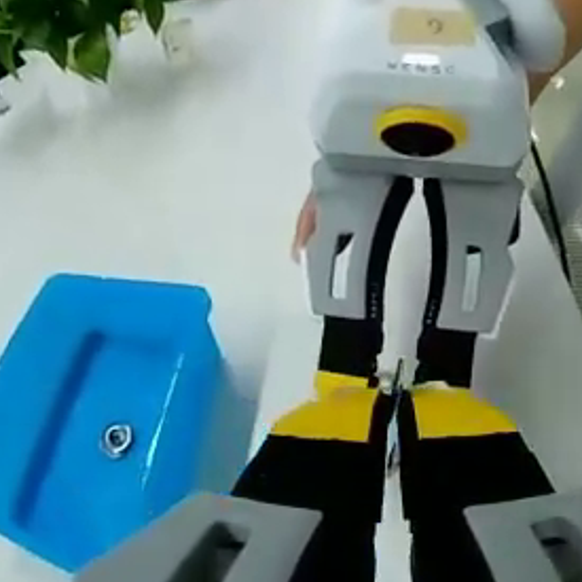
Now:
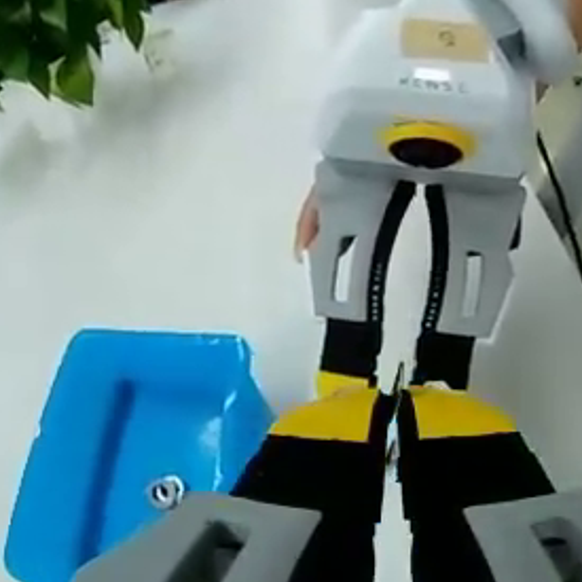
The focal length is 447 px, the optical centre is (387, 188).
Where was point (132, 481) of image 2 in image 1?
[87, 426]
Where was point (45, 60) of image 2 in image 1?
[65, 34]
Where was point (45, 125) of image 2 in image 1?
[60, 99]
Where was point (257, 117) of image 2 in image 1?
[263, 106]
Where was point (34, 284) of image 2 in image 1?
[28, 240]
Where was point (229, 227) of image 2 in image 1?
[220, 202]
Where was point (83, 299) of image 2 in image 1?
[71, 256]
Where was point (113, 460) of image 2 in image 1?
[71, 405]
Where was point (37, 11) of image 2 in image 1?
out of view
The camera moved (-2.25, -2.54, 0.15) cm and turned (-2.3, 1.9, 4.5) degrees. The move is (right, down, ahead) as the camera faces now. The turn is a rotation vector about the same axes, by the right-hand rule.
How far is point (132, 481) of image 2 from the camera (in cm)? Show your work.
In image 1: (87, 426)
Lens distortion: too large to triangulate
Estimated depth ≈ 18.7 cm
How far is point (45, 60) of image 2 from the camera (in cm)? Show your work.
In image 1: (65, 34)
Lens distortion: too large to triangulate
Estimated depth ≈ 43.7 cm
